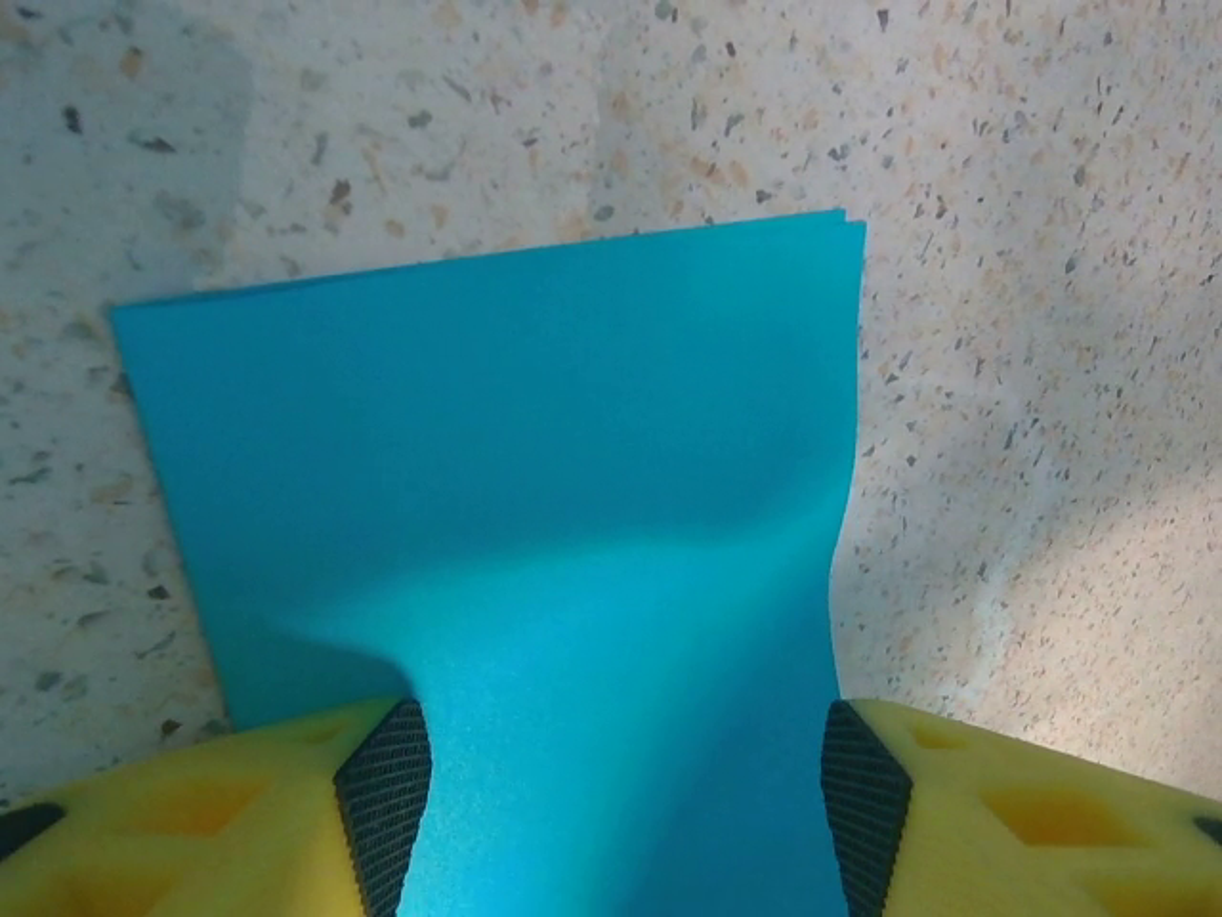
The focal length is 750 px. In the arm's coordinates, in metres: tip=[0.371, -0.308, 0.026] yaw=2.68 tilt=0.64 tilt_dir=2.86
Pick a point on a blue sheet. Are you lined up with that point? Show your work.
Blue sheet: pixel (527, 491)
Where the gripper would land if it went straight down: (560, 672)
Error right in the image: about -0.003 m
Error up in the image: about 0.029 m
Image right, in the arm's axes = (cos(yaw), sin(yaw)) = (cos(2.68), sin(2.68)) = (-0.895, 0.445)
Image up, in the arm's axes = (-sin(yaw), cos(yaw)) = (-0.445, -0.895)
Move = error right * image right + error up * image up = -0.003 * (-0.895, 0.445) + 0.029 * (-0.445, -0.895) = (-0.010, -0.027) m
Target = tip + move = (0.371, -0.308) + (-0.010, -0.027) = (0.361, -0.335) m
Length of the move = sqrt((-0.010)^2 + (-0.027)^2) = 0.029 m
Lined up (within 0.02 m)? 0.029 >= 0.02, so no
